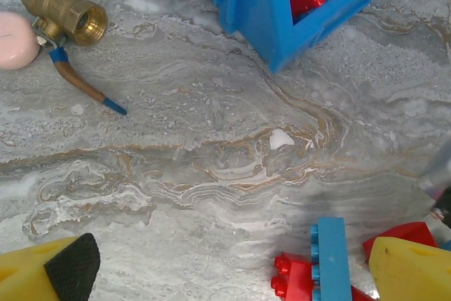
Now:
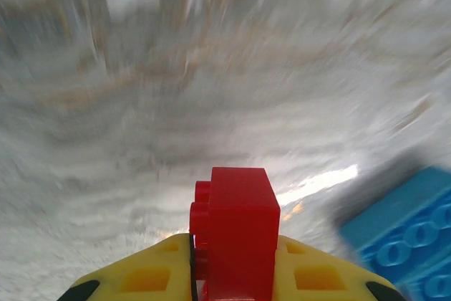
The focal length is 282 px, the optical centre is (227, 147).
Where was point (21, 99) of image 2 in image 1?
[225, 186]
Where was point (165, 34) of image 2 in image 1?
[295, 160]
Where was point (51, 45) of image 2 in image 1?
[243, 162]
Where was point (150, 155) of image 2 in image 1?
[284, 220]
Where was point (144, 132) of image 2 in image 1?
[281, 207]
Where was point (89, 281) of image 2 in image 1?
on the gripper
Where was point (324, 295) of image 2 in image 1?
on the gripper
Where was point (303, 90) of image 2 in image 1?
[364, 190]
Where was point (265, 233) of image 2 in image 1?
moved
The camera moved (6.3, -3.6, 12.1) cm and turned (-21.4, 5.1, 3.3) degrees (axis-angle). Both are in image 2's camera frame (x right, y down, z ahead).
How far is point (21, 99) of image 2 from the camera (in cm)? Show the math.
Same point in image 1: (225, 186)
Lens distortion: small
Without the rotation = (225, 186) rotated by (21.4, -5.1, -3.3) degrees = (198, 80)
Disparity in x = 198 - 21 = 177 px
Pixels from centre = 198 - 227 = -29 px
Depth = (focal length * move right - pixels from centre * move ahead) / disparity = (282 * 6.3 - (-29) * 12.1) / 177 = (1776.6 - (-350.9)) / 177 = 2127.5 / 177 = 12.0 cm
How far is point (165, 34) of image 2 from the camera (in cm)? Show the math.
Same point in image 1: (295, 160)
Lens distortion: small
Without the rotation = (295, 160) rotated by (21.4, -5.1, -3.3) degrees = (269, 48)
Disparity in x = 269 - 165 = 104 px
Pixels from centre = 269 - 227 = 42 px
Depth = (focal length * move right - pixels from centre * move ahead) / disparity = (282 * 6.3 - 42 * 12.1) / 104 = (1776.6 - 508.2) / 104 = 1268.4 / 104 = 12.2 cm
